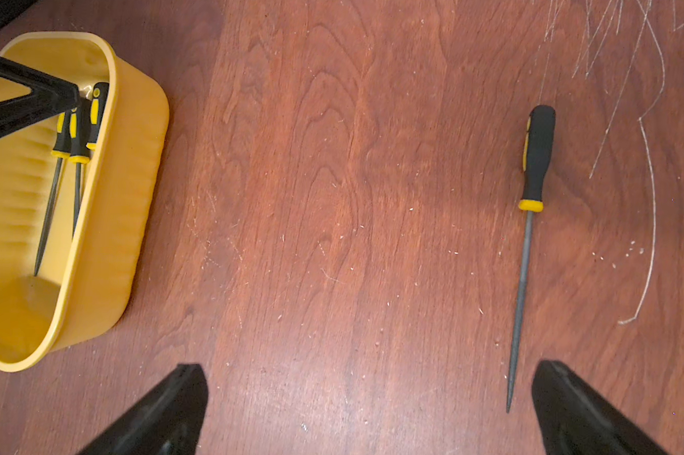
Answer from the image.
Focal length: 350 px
Input: Which way must you shift to be aligned with the screwdriver at (536, 156): left or right?
Output: Right
Input: Would a 30 cm advance of the TCP along its approach vector fall short of the screwdriver at (536, 156)?
Output: No
Input: Give me the side offset to the yellow box at (3, 314), measured from the fingertips. No need to be exact.
Output: Left: 33 cm
Input: Check the wrist cam and decide if the hand goes up or down to aim at the screwdriver at (536, 156).
Output: Up
